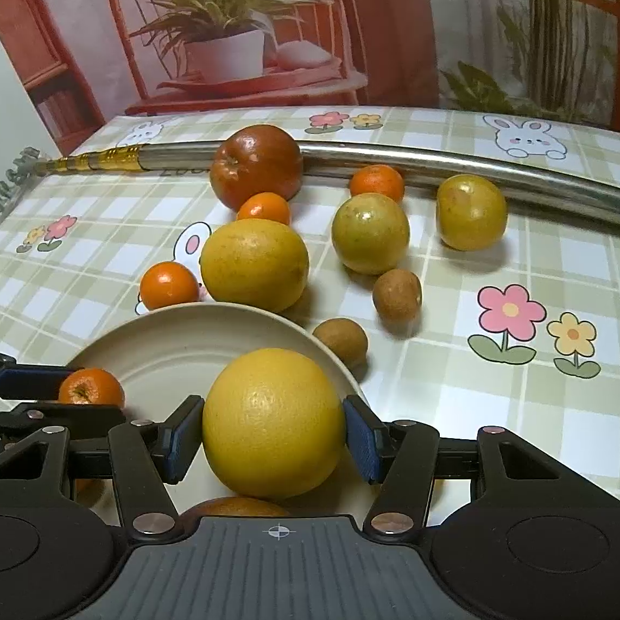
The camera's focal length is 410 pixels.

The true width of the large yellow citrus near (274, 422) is 5 cm.
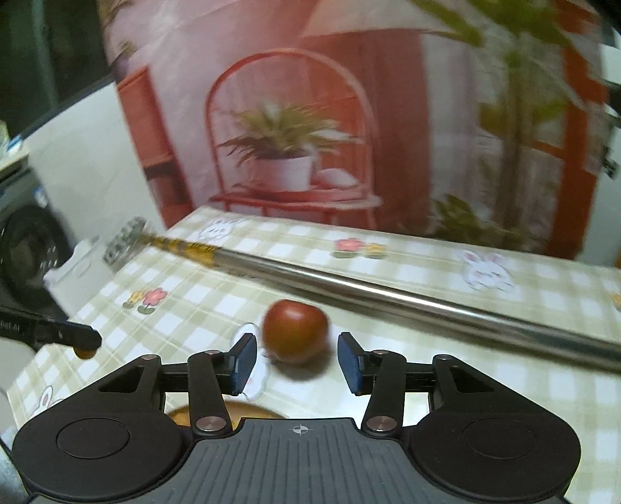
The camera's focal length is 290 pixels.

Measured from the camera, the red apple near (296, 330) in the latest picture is 25 cm away.
